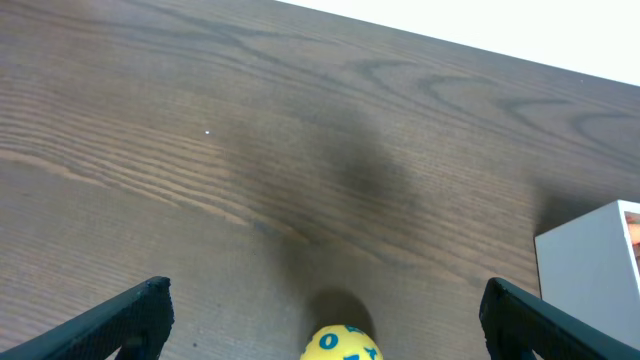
The horizontal offset in the image from the tool tip to the box at (587, 251) is 22.8 centimetres to the right.
The approach depth from the fingertips to the yellow ball at (341, 343) is about 8.8 centimetres.
Compared with the jaws, the yellow ball at (341, 343) is off to the right.
The TCP, moving up or down in the tool frame to center on the yellow ball at (341, 343), needs to go 13.7 centimetres down.
The gripper's remaining advance to be level with the box at (587, 251) is 15.2 centimetres.
